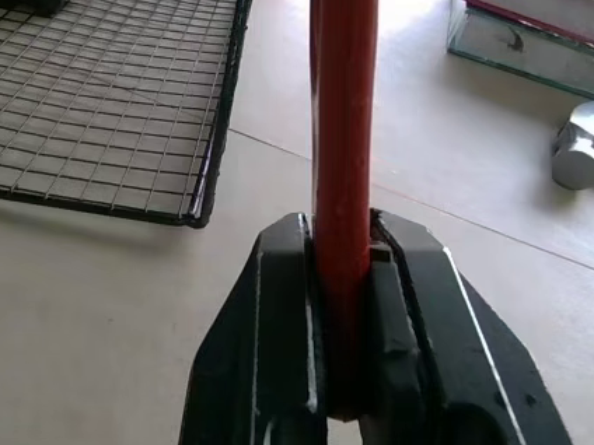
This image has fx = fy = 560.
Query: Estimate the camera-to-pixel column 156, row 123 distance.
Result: 25.7 centimeters
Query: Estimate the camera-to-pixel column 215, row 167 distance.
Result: 23.6 centimeters
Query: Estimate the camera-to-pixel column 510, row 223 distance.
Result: 27.0 centimeters
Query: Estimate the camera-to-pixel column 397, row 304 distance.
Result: 6.9 centimeters
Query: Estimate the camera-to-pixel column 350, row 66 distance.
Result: 6.4 centimeters
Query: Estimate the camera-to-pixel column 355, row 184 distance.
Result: 6.8 centimeters
